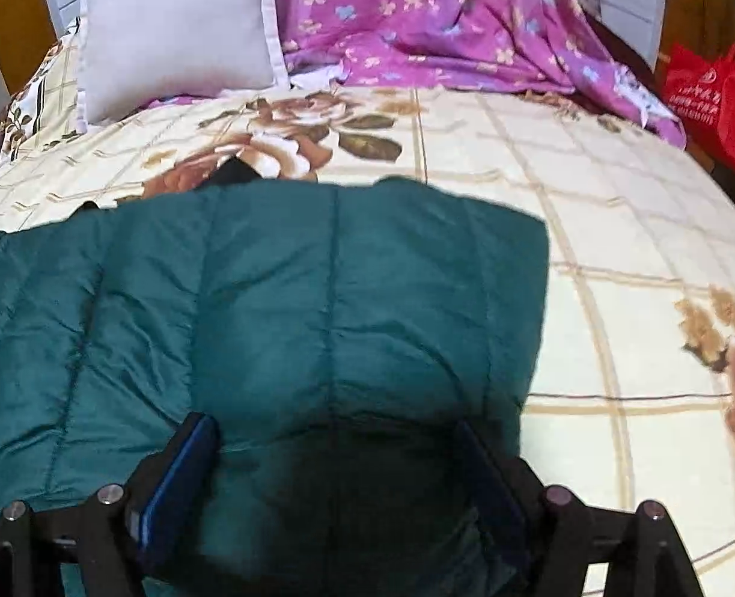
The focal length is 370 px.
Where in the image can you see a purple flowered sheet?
(425, 1)

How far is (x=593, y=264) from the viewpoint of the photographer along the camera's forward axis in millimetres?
223

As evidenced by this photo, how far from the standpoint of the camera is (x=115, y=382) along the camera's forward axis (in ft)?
0.326

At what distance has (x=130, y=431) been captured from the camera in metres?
0.092

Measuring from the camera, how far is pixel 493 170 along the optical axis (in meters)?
0.298

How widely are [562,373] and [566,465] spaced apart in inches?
1.93

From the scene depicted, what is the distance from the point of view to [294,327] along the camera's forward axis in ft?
0.378

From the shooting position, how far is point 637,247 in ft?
0.780

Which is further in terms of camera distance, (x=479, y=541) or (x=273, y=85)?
(x=273, y=85)

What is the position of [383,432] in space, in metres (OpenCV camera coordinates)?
(0.005, 0.039, 0.103)

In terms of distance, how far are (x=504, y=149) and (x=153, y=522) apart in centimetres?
38.2

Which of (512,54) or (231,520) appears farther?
(512,54)

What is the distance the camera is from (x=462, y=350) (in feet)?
0.392

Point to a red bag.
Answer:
[713,97]

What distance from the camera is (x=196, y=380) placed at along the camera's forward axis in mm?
106

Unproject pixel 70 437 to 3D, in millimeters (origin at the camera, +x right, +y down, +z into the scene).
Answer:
(-95, 44, 84)

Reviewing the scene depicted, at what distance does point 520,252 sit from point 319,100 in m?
0.376

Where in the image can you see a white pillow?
(179, 12)

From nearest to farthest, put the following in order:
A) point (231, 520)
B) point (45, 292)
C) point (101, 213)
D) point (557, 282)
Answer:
point (231, 520)
point (45, 292)
point (101, 213)
point (557, 282)

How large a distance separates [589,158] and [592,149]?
37mm
